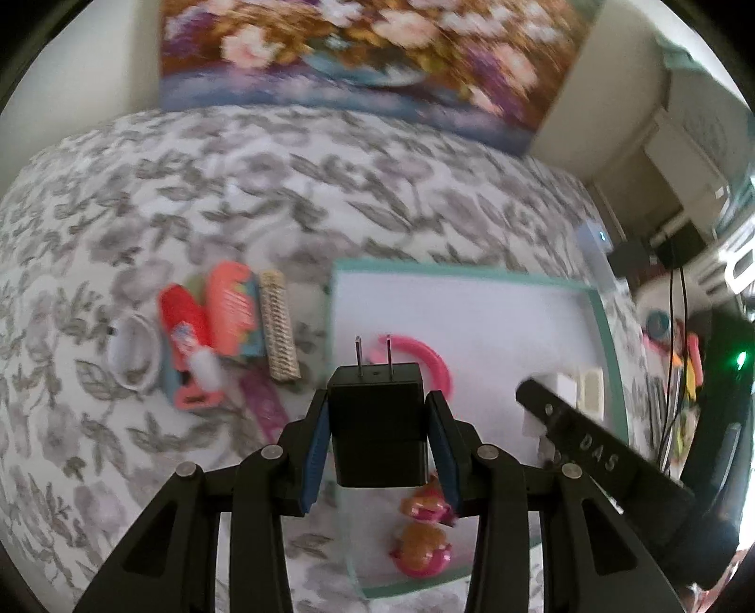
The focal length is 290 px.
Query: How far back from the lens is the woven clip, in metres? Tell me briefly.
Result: The woven clip sits about 0.185m away.
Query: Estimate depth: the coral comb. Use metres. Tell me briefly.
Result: The depth is 0.173m.
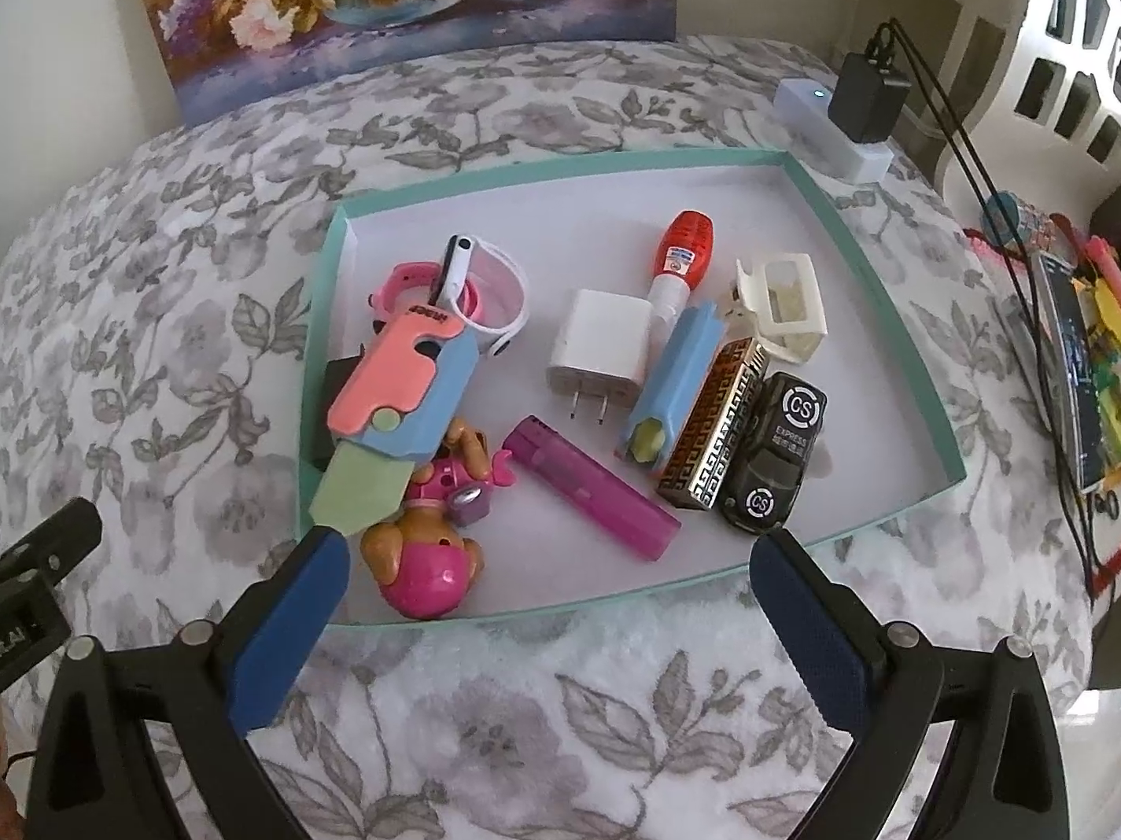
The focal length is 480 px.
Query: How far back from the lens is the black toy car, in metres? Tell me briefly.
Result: The black toy car sits about 0.177m away.
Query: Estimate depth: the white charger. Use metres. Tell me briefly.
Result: The depth is 0.201m.
